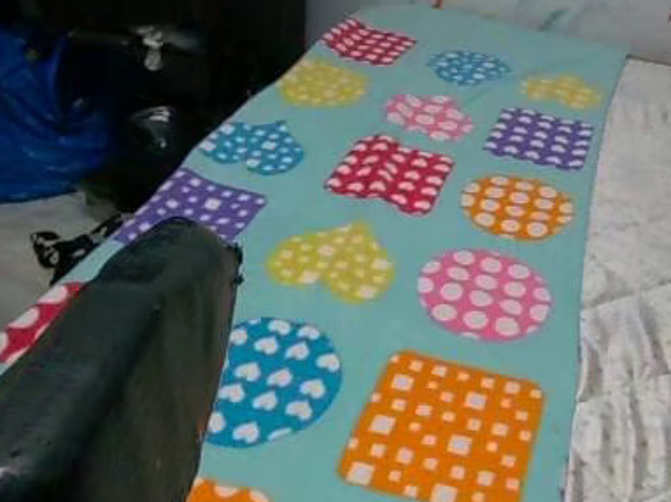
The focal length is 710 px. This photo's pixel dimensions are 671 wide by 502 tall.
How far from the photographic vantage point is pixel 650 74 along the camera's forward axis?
116.7cm

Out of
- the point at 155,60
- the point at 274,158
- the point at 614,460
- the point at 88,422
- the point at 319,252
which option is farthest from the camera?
the point at 155,60

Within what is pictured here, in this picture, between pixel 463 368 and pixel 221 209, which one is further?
pixel 221 209

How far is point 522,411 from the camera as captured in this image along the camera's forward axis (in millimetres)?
590

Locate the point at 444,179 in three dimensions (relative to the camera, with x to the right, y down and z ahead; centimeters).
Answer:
(13.4, -8.9, 87.0)

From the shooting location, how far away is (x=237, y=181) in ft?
2.810

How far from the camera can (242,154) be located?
899mm

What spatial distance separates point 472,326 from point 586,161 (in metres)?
0.373

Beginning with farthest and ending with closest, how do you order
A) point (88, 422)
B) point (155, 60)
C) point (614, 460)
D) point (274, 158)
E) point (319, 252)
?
point (155, 60), point (274, 158), point (319, 252), point (614, 460), point (88, 422)

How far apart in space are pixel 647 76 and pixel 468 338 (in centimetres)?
75.0

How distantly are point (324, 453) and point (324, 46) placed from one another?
2.503ft

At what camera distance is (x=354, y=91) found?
1.035 m

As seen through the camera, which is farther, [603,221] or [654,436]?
[603,221]

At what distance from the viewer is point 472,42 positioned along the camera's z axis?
3.966 feet

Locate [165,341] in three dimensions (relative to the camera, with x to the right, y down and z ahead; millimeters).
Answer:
(-17, 9, 76)

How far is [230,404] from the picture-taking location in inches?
23.46

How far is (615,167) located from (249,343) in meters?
0.556

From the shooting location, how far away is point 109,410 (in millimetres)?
65

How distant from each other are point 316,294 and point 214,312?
610 millimetres

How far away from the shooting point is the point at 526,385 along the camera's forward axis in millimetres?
613

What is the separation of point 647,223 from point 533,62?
0.449m

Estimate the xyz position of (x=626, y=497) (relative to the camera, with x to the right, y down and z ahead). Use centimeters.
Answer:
(22.0, 18.7, 52.5)
